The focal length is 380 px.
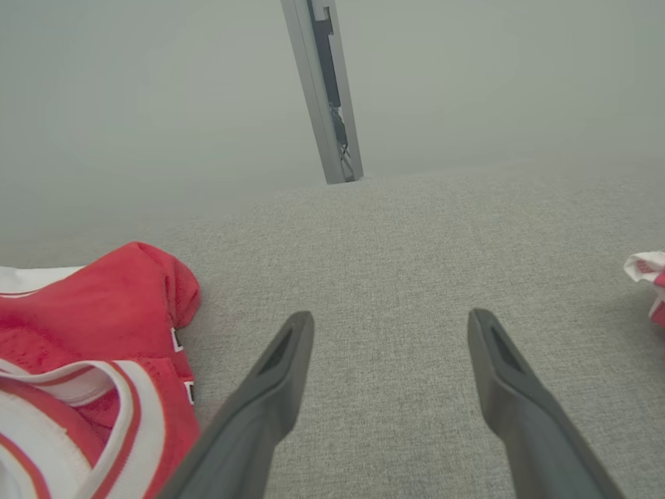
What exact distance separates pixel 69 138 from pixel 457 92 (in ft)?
2.122

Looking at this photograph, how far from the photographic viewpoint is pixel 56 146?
2.351 ft

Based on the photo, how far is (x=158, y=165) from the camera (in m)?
0.727

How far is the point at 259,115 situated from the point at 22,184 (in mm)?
452

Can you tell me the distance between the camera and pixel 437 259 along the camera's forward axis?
26.0cm

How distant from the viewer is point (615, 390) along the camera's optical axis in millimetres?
156

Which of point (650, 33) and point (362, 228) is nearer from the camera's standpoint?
point (362, 228)

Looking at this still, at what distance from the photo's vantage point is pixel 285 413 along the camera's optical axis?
8.0 cm

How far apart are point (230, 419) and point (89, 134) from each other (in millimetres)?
769

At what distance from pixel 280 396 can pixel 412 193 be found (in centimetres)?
31.4

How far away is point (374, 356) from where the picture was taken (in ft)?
0.657

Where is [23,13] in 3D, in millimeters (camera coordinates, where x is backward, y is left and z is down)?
(-612, 435, -333)

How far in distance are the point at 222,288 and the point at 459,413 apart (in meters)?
0.182

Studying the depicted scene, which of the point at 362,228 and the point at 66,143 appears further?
the point at 66,143

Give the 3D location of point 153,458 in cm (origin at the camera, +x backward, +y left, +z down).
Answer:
(-13.3, 6.1, 7.2)

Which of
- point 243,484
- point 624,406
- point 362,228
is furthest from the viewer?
point 362,228

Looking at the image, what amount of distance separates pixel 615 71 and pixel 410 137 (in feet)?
1.124

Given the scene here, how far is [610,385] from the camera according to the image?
6.22 inches

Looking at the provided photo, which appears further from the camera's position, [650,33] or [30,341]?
[650,33]

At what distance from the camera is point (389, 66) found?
618mm

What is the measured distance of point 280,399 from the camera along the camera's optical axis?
78 mm

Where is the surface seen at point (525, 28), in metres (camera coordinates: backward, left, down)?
(-0.564, -0.286, -0.330)

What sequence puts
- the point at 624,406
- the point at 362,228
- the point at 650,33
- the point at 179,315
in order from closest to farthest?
the point at 624,406
the point at 179,315
the point at 362,228
the point at 650,33
